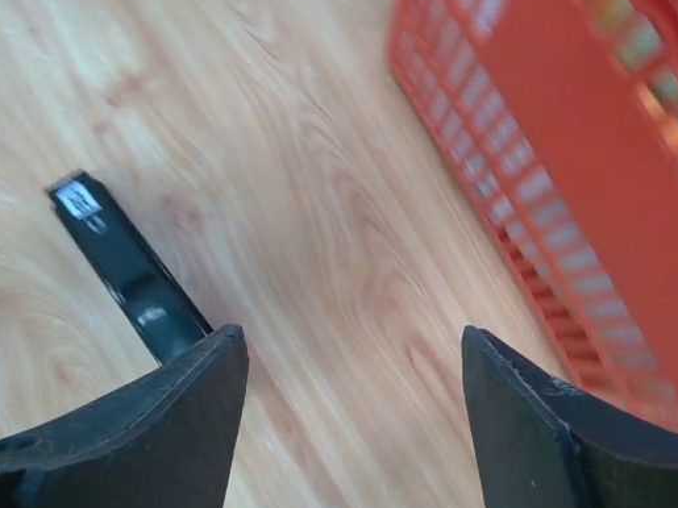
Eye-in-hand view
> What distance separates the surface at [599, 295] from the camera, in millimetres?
About 289 mm.
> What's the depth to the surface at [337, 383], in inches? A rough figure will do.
About 14 in.
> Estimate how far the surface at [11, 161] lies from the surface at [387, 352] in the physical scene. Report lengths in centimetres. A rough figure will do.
About 25 cm.
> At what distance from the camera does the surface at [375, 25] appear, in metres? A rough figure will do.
About 0.41 m.
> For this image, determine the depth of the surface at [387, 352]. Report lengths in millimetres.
About 357 mm.
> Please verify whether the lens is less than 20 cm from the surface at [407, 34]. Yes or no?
No.
